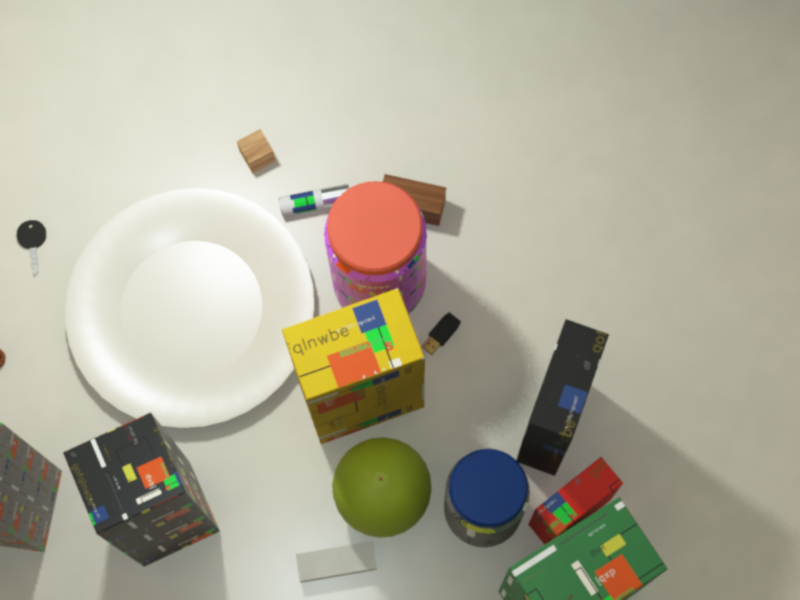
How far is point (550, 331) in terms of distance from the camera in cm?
135.8

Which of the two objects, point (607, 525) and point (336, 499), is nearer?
point (607, 525)

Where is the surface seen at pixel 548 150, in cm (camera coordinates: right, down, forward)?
(13.7, -13.8, 140.8)

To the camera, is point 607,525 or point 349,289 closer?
point 607,525

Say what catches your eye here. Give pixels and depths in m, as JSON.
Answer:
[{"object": "box", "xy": [358, 365], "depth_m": 1.171}]

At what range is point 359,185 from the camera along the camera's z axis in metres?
1.239

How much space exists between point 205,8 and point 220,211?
21.2 centimetres

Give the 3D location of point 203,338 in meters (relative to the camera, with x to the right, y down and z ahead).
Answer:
(-0.175, 0.034, 1.356)

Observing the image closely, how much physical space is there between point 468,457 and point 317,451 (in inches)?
6.77

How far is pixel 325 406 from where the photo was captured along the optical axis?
3.955 ft

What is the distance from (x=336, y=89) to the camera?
142.8 centimetres

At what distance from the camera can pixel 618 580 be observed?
1.127m

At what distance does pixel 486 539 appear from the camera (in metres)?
1.250

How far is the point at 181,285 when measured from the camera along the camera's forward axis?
137.1 cm

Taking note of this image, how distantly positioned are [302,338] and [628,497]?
1.102 feet

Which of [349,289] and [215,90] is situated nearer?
[349,289]

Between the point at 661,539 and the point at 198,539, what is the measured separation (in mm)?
396

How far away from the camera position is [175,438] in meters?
1.334
